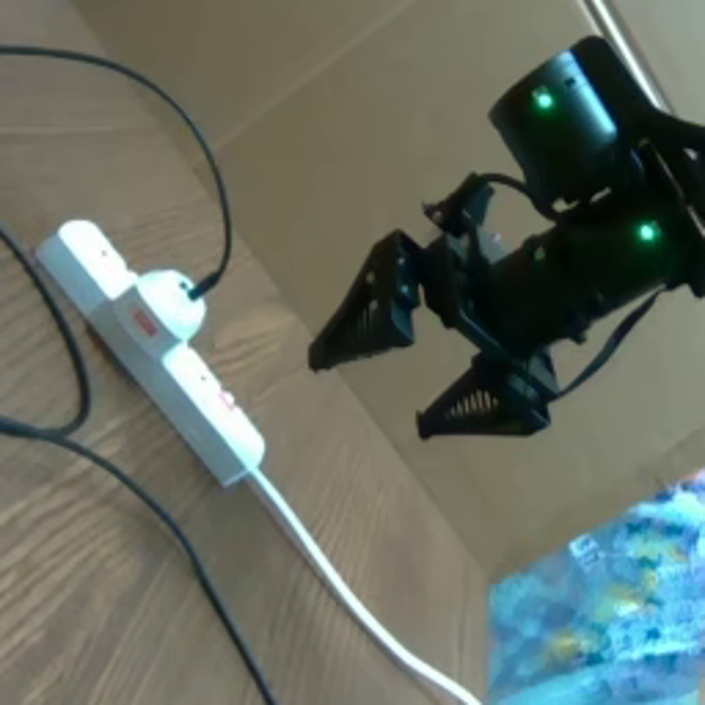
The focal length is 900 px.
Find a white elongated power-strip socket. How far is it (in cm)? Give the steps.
Position in the image: (139, 307)
Opposite edges: (72, 221), (263, 452)
Span in the image = √((263 - 72)² + (452 - 221)²) = 300 px
True span ≈ 20.3 cm
Depth = focal length × true span / span in the image = 900 × 20.3 / 300 = 60.9 cm
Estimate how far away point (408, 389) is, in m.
1.03
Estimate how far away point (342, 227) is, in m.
0.97
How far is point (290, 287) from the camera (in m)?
1.00
